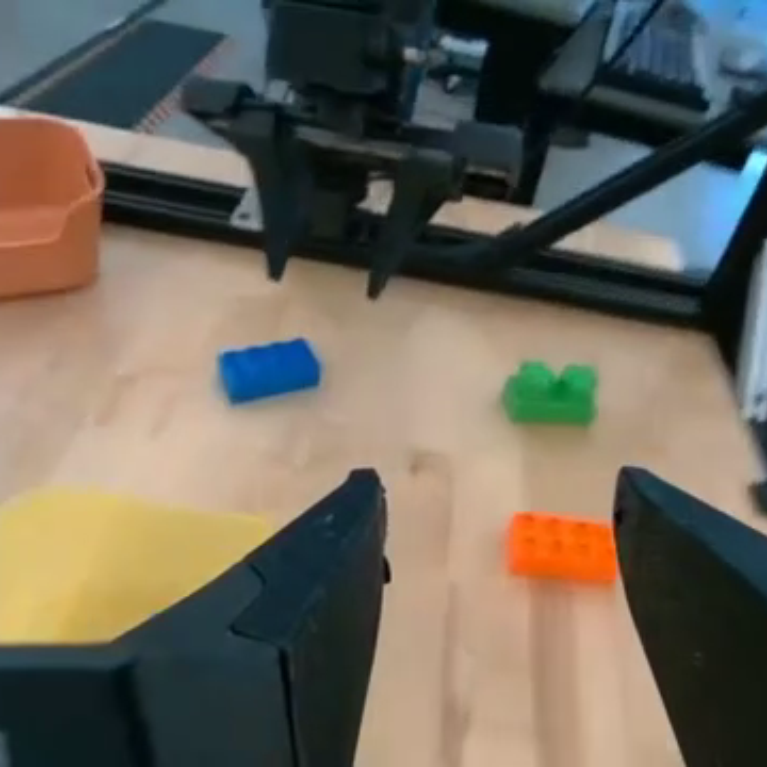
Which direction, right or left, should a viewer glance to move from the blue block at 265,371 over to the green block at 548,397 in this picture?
right

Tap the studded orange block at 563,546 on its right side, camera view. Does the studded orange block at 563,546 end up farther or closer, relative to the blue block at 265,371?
closer

